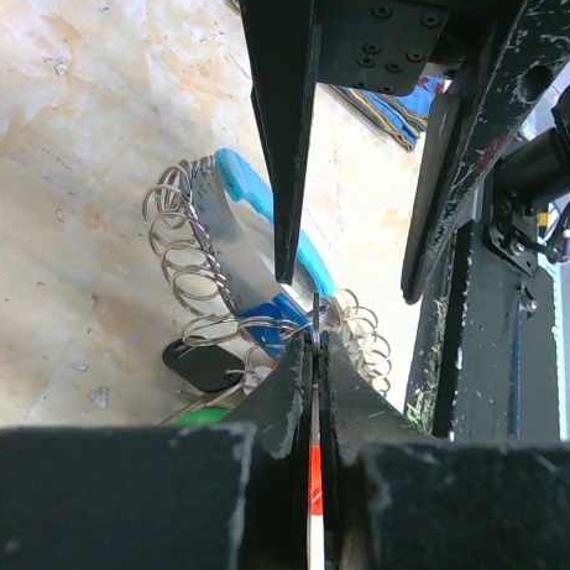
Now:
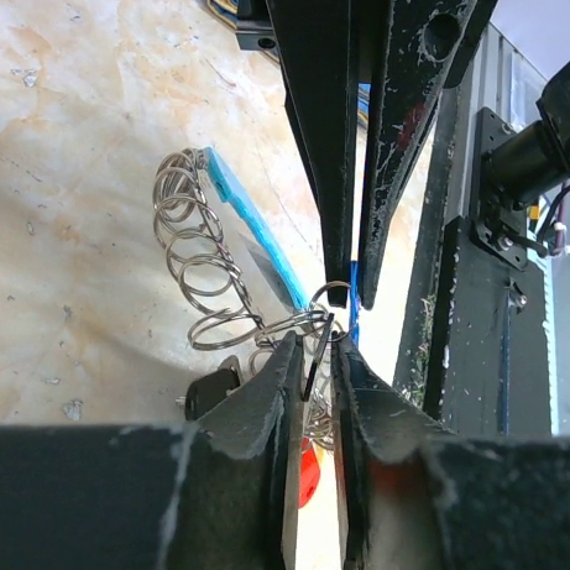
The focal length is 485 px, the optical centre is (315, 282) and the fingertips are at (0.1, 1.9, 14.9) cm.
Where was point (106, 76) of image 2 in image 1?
[135, 67]
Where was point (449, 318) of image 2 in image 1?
[462, 320]
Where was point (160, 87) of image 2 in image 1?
[186, 80]
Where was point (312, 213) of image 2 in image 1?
[331, 211]
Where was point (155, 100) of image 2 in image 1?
[181, 93]
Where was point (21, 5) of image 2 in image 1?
out of view
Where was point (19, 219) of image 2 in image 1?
[49, 206]
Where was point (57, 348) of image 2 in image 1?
[85, 335]
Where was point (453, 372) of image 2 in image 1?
[465, 374]
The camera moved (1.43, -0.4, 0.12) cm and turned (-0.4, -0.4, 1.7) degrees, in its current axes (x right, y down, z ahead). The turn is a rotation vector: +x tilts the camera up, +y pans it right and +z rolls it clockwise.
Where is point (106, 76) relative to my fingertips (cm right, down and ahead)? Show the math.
In image 1: (135, 67)
Lens distortion: small
Corrected for the turn = (135, 67) rotated by (0.4, 0.4, -1.7) degrees = (132, 69)
Shift in x = 132 - 106 = 26 px
Pixels from centre = 132 - 315 = -183 px
Depth = (focal length · move right - pixels from centre · move ahead) / shift = (485 · 1.43 - (-183) · 0.12) / 26 = (693.55 - (-21.96)) / 26 = 715.51 / 26 = 27.5 cm
Right of the camera ≈ -12.0 cm
Down from the camera ≈ -11.9 cm
Offset = (right, down, depth) - fingertips = (-12.0, -11.9, 27.5) - (0.1, 1.9, 14.9) = (-12.1, -13.8, 12.6) cm
Between the fingers? no
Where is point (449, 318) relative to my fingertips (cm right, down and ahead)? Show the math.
In image 1: (462, 320)
Lens distortion: small
Corrected for the turn = (462, 320) rotated by (0.4, 0.4, -1.7) degrees = (467, 312)
Shift in x = 467 - 449 = 18 px
Pixels from centre = 467 - 315 = 152 px
Depth = (focal length · move right - pixels from centre · move ahead) / shift = (485 · 1.43 - 152 · 0.12) / 18 = (693.55 - 18.24) / 18 = 675.31 / 18 = 37.5 cm
Right of the camera = (x - centre x) · depth / focal length = (449 - 315) · 37.5 / 485 = 10.4 cm
Down from the camera = (y - centre y) · depth / focal length = (318 - 282) · 37.5 / 485 = 2.8 cm
Offset = (right, down, depth) - fingertips = (10.4, 2.8, 37.5) - (0.1, 1.9, 14.9) = (10.3, 0.9, 22.6) cm
Between the fingers? no
